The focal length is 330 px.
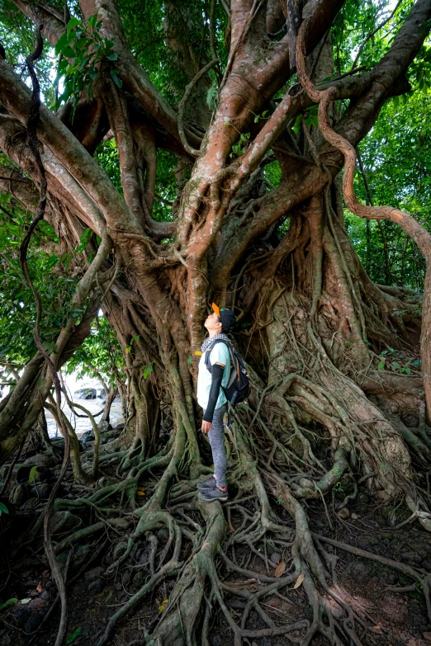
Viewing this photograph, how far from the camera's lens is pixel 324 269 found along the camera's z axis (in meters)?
4.03

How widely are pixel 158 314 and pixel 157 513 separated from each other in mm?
1880

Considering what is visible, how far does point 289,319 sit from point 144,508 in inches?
97.5

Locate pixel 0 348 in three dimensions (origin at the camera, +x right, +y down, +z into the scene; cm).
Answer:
(-180, 21, 275)

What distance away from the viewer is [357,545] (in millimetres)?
2213

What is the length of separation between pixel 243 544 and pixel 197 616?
0.60 metres

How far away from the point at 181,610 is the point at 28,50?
6716mm

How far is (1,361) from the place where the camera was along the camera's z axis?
271 centimetres

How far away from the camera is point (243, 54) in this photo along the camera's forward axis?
10.1 feet

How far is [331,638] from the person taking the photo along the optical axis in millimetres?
1584

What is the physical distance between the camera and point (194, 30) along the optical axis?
4.53m

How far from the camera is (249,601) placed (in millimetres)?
1850

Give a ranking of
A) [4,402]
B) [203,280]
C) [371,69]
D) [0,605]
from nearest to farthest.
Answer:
[0,605], [4,402], [203,280], [371,69]

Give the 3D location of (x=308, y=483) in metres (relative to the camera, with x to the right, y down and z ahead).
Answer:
(0.76, 1.31, 2.68)

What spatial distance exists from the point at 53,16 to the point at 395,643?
19.9 feet

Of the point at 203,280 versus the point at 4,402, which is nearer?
the point at 4,402

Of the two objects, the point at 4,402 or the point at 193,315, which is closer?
the point at 4,402

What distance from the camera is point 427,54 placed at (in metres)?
3.51

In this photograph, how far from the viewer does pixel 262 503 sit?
2.51 meters

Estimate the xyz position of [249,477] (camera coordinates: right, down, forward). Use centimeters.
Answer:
(30, 133, 284)

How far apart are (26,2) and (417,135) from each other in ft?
20.6

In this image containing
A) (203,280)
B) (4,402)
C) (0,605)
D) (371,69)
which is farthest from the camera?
(371,69)

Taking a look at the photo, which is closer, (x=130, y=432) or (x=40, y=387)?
(x=40, y=387)
